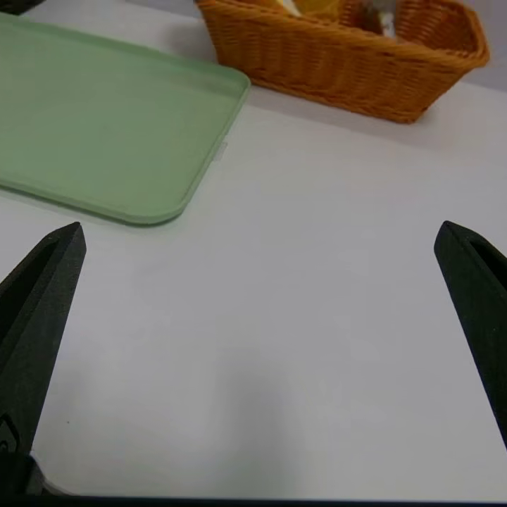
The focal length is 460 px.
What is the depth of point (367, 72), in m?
0.445
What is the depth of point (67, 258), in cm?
10.7
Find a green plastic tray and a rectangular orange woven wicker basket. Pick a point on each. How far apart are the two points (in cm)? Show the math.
Green plastic tray: pixel (41, 108), depth ~ 41.9 cm
Rectangular orange woven wicker basket: pixel (379, 76), depth ~ 44.5 cm
Gap in the image plane ~ 32.3 cm
Depth gap = 44.5 - 41.9 = 2.6 cm
Distance = sqrt(gap in the image plane**2 + depth gap**2) = sqrt(32.3**2 + 2.6**2) = 32.4 cm
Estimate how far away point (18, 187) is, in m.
0.335
